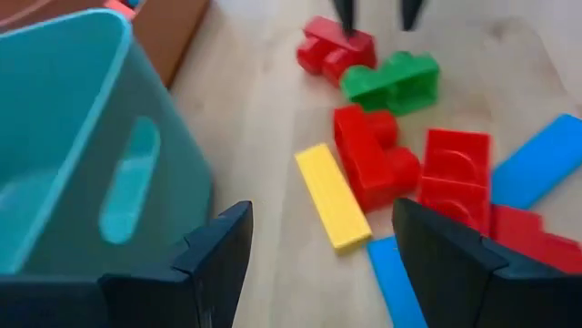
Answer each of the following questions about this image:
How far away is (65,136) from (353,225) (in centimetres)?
24.2

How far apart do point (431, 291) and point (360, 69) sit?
0.561 feet

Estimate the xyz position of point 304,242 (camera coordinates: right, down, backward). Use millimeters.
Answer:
(7, 48, -187)

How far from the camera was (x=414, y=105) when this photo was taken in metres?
0.214

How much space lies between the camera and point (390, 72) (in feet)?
0.659

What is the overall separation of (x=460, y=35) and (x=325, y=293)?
230 millimetres

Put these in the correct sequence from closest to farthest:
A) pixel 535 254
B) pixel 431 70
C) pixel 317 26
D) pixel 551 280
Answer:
pixel 551 280 < pixel 535 254 < pixel 431 70 < pixel 317 26

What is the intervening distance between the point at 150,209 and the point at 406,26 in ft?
0.605

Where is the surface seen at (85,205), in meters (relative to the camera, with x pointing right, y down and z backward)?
(-0.074, 0.014, -0.104)

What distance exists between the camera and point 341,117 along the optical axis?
0.625 ft

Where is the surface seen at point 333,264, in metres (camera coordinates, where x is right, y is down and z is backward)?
(0.024, 0.058, -0.175)

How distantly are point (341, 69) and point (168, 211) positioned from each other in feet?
0.524

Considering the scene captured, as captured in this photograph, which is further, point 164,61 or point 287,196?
point 164,61

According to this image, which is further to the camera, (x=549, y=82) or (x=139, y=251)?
(x=549, y=82)

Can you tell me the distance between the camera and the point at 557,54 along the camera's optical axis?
0.209 meters

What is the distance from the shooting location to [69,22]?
162 mm

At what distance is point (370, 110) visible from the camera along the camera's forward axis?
0.687 ft

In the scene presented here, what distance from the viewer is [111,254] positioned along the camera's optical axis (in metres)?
0.118

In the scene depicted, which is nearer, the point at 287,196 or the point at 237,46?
the point at 287,196

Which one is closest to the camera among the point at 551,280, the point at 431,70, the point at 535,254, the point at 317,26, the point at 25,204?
the point at 551,280

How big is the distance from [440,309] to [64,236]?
0.117 m

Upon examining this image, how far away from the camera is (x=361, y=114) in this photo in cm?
18.9

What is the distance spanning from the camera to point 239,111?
0.265m
